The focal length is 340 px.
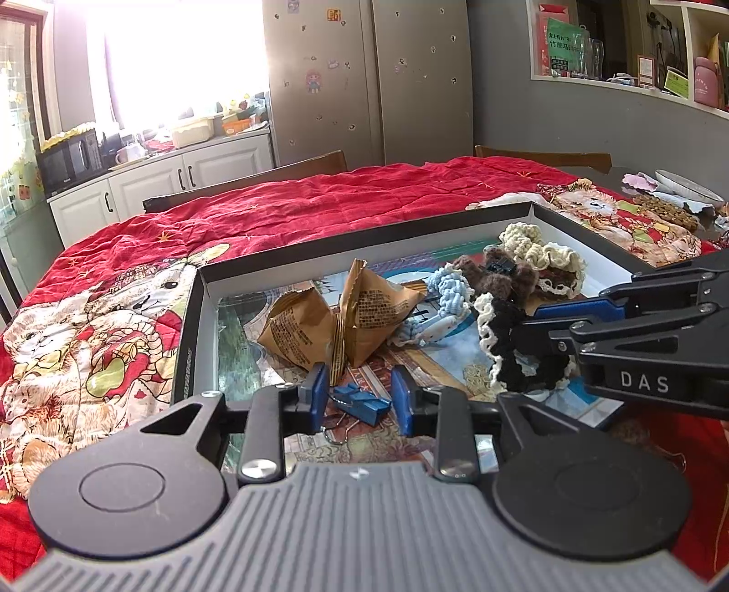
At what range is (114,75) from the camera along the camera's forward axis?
1395 millimetres

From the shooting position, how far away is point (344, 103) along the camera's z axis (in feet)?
4.008

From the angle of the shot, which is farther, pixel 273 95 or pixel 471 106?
pixel 471 106

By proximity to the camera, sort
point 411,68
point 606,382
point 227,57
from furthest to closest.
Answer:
point 227,57 → point 411,68 → point 606,382

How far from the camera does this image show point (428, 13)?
108.4cm

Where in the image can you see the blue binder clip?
(360, 403)

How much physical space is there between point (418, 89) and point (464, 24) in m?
0.432

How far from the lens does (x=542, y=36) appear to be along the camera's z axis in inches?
34.69

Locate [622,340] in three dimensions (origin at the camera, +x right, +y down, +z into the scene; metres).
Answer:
(0.098, 0.019, 0.098)

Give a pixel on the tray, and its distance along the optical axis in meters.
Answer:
[365, 237], 0.270 meters

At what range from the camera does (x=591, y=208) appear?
15.33 inches

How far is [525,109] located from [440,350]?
4.519ft

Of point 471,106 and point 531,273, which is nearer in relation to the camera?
point 531,273

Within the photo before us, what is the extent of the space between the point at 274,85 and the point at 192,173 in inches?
26.42

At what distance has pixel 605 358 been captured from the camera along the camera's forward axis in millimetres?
98

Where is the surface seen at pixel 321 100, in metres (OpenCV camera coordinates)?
(-0.152, -0.750, 1.195)

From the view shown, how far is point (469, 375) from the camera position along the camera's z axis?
175 millimetres

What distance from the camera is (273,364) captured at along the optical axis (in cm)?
19.3

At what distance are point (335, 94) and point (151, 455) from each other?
1.400 meters
